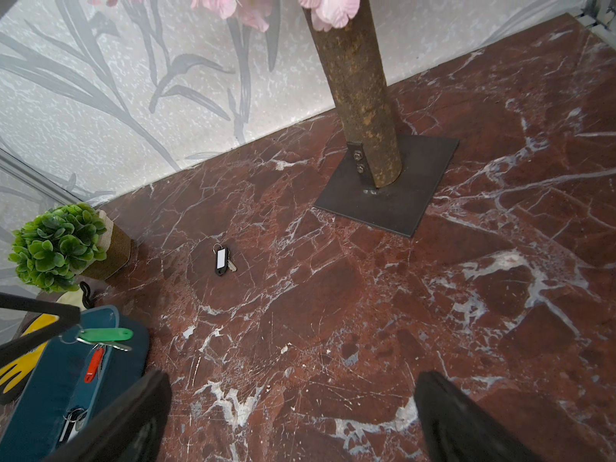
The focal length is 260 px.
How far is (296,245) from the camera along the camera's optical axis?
0.363m

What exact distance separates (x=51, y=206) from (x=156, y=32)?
0.612 metres

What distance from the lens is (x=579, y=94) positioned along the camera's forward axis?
0.316 metres

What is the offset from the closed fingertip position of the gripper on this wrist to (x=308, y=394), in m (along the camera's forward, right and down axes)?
(0.167, 0.005, 0.103)

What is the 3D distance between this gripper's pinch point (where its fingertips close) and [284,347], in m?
0.214

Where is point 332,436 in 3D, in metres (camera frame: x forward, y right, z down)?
(0.236, 0.021, 0.174)

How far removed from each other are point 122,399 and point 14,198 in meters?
0.928

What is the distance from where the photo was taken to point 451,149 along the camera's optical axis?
13.45 inches

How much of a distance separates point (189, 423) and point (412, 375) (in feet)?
0.826

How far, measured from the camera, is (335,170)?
403 mm

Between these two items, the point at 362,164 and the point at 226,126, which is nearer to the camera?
the point at 362,164

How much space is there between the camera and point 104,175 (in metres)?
0.678

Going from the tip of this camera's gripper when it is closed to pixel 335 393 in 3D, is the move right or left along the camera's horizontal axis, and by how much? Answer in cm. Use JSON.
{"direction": "right", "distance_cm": 3.2}

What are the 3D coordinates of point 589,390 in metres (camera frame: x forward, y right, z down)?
(0.196, 0.199, 0.106)

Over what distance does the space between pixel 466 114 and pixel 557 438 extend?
33.2 cm

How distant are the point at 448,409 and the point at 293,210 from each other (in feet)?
1.103

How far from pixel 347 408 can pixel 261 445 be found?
9.4 cm

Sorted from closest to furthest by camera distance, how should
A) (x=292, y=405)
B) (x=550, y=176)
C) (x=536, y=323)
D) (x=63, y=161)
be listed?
(x=536, y=323) → (x=292, y=405) → (x=550, y=176) → (x=63, y=161)

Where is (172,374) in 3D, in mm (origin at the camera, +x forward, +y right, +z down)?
(333, -182, 179)

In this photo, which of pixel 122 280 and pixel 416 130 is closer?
pixel 416 130

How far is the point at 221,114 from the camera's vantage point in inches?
21.50

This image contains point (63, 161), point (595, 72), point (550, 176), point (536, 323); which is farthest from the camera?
point (63, 161)

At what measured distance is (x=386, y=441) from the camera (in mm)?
221

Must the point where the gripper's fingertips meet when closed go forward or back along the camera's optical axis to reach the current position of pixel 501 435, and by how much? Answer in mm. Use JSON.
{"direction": "back", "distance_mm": 28}

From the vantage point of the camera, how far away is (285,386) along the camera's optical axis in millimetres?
272

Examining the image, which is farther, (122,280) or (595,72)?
(122,280)

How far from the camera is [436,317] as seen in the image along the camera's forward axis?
0.255m
